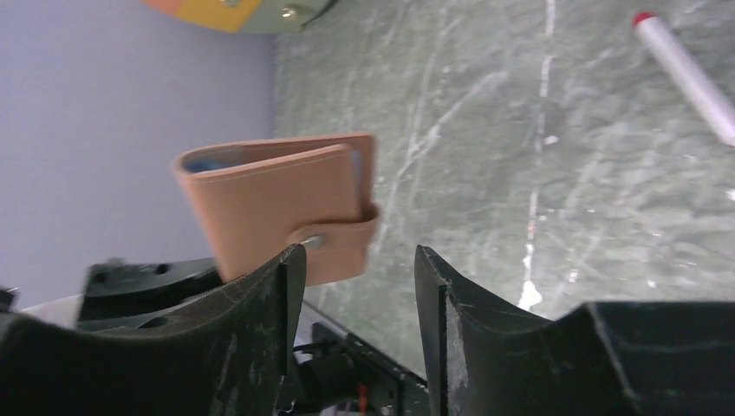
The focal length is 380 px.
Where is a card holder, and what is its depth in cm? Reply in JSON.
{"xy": [279, 192], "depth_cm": 15.6}
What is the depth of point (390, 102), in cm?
42.8
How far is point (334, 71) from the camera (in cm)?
51.4
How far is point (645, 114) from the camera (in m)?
0.236
